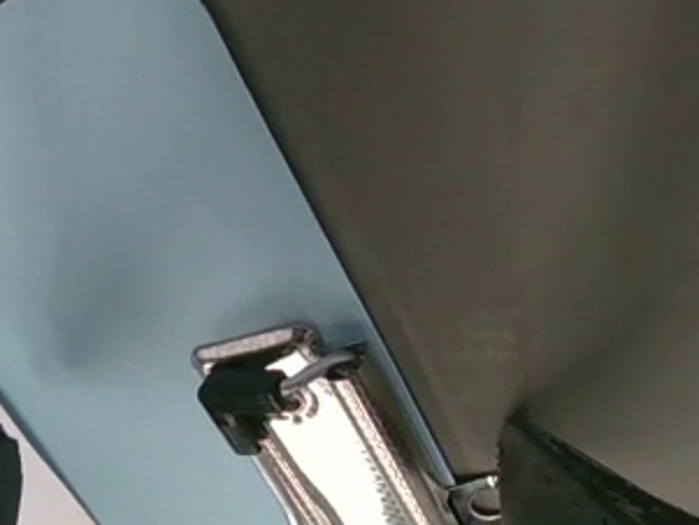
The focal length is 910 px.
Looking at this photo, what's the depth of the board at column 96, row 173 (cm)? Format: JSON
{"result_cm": 13.0}

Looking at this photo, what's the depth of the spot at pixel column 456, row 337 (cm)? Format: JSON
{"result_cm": 14.1}

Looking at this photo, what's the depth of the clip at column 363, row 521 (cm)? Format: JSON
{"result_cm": 16.2}

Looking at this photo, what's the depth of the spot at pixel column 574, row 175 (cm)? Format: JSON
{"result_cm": 12.1}

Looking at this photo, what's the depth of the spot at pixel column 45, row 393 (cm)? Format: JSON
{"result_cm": 16.1}

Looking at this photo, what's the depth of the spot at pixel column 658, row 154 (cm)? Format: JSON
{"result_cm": 11.8}

